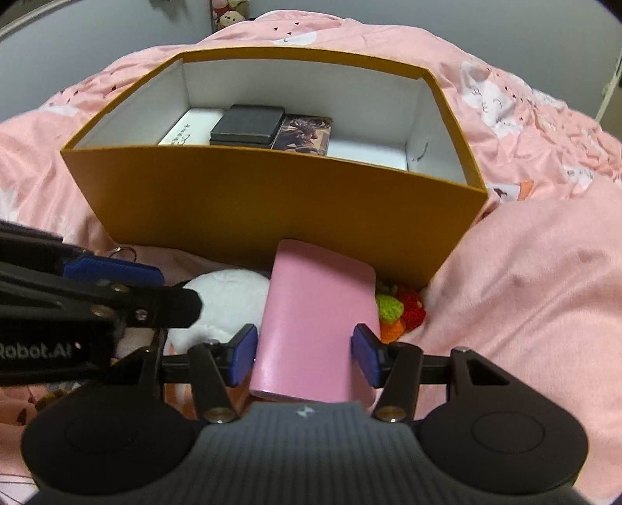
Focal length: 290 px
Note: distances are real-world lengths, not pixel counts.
distance from point (215, 199) to point (341, 187) is roughly 8.0 centimeters
Point (461, 329) appears at a camera distance of 17.4 centimeters.
The distance of point (436, 74) from point (318, 101) is about 23.7 centimeters.
Point (436, 74) has a depth from the camera of 36.7 centimeters.
